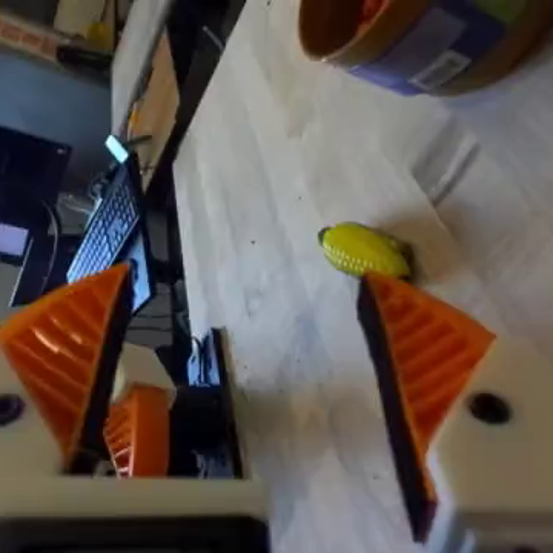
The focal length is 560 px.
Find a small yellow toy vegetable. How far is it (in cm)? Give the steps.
Pixel: (364, 251)
Edge pixels: (322, 247), (409, 253)
Apparent size = √((409 - 322)² + (253 - 247)²) = 87 px
Actual size ≈ 6.4 cm
Depth = focal length × actual size / apparent size = 560 × 6.4 / 87 = 41.2 cm
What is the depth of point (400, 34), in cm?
30.9
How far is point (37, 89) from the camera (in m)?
3.515
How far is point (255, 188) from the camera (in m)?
0.665
